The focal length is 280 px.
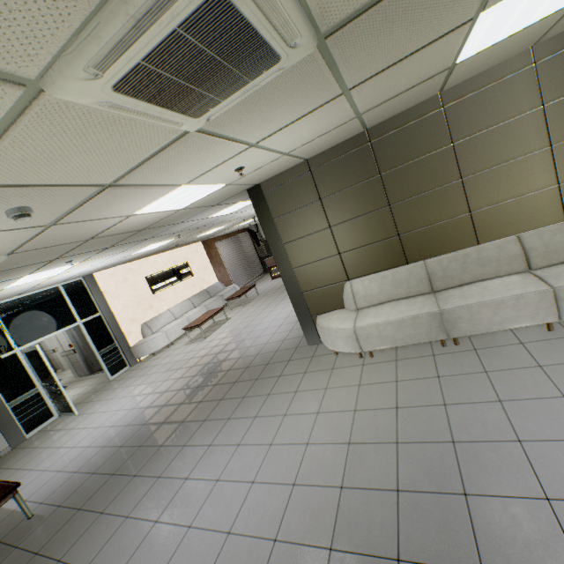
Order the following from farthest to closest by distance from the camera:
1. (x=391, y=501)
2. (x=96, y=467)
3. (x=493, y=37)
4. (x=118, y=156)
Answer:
(x=96, y=467) → (x=493, y=37) → (x=391, y=501) → (x=118, y=156)

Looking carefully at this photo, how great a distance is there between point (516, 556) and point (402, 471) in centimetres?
87

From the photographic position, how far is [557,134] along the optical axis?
3545 mm

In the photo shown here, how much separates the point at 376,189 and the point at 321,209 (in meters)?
0.94

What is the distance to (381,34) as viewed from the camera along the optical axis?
1.80 m

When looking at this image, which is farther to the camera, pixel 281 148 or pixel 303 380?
pixel 303 380

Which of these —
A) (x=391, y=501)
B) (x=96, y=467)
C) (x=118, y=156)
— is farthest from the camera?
(x=96, y=467)

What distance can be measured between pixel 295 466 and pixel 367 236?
3473 millimetres

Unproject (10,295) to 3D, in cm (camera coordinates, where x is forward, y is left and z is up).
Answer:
(672, 648, -33)

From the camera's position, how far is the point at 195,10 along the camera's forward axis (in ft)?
3.37

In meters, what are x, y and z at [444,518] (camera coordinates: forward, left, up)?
(2.08, -1.20, -1.74)

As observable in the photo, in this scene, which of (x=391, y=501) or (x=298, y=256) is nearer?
(x=391, y=501)

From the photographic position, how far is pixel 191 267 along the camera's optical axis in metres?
13.1

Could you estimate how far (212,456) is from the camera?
3.69 metres

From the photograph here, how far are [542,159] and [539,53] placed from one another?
1226 millimetres

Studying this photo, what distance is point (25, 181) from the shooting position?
186 centimetres

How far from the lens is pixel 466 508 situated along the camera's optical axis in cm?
209

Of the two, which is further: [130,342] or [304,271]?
[130,342]

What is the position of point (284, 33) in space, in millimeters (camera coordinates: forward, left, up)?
(1342, -10, 1180)

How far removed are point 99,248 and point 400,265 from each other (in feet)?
17.6

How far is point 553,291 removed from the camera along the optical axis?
3348 millimetres

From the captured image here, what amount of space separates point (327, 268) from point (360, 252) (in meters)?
0.66

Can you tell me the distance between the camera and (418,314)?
13.1 ft
